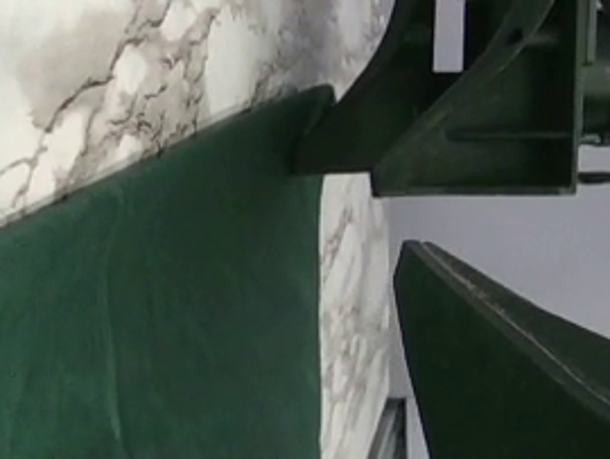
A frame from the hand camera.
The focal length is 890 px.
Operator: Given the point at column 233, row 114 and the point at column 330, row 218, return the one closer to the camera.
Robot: the point at column 233, row 114
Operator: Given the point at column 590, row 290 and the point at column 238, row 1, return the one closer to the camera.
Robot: the point at column 238, row 1
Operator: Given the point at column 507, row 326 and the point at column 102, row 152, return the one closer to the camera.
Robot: the point at column 507, row 326
